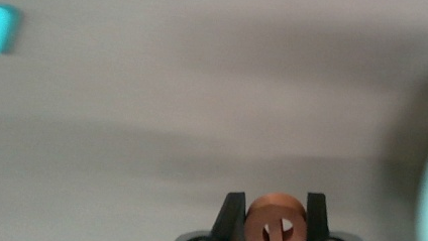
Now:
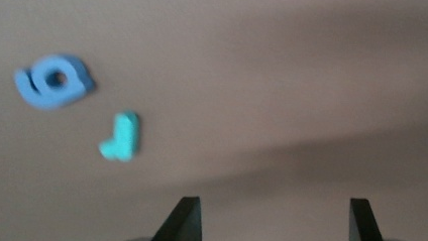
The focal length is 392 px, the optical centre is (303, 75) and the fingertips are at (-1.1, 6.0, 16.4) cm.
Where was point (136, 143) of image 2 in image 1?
[8, 43]
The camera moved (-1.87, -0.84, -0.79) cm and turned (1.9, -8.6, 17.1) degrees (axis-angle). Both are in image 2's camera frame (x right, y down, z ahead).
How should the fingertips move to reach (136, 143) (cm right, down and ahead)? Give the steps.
Match in image 1: (8, 43)
Lens distortion: small
With the camera's turn undone = (8, 43) rotated by (-1.9, 8.6, -17.1) degrees = (95, 130)
Parallax in x = 95 - 136 = -41 px
Pixels from centre = 95 - 303 = -208 px
Depth = (focal length · move right - pixels from centre · move ahead) / parallax = (392 · (-1.87) - (-208) · (-0.79)) / (-41) = (-733.04 - 164.32) / (-41) = -897.36 / (-41) = 21.9 cm
Right of the camera = (x - centre x) · depth / focal length = (136 - 303) · 21.9 / 392 = -9.3 cm
Down from the camera = (y - centre y) · depth / focal length = (143 - 75) · 21.9 / 392 = 3.8 cm
Offset = (right, down, depth) - fingertips = (-9.3, 3.8, 21.9) - (-1.1, 6.0, 16.4) = (-8.2, -2.2, 5.5) cm
Would closing now pinch that exact spot? no
